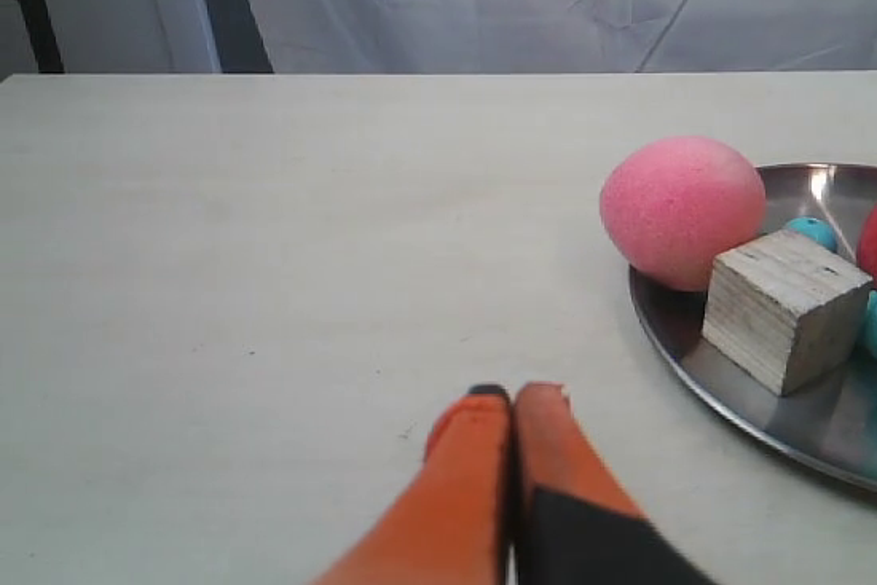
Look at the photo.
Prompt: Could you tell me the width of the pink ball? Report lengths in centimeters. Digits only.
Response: 7.4

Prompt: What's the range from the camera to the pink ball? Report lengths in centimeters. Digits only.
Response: 37.5

